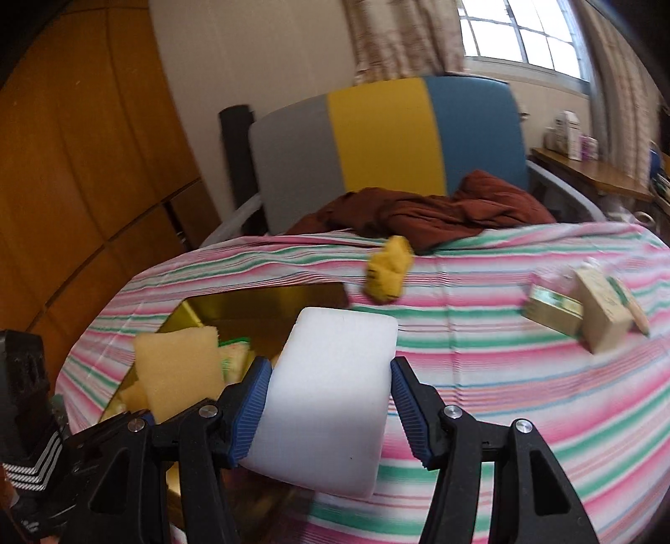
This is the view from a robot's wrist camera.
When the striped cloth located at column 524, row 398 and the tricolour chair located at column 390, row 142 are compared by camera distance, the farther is the tricolour chair.
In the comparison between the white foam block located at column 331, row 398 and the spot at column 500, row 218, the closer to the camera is the white foam block located at column 331, row 398.
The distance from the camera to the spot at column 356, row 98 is 75.4 centimeters.
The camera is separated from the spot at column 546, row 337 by 20.7 centimeters.
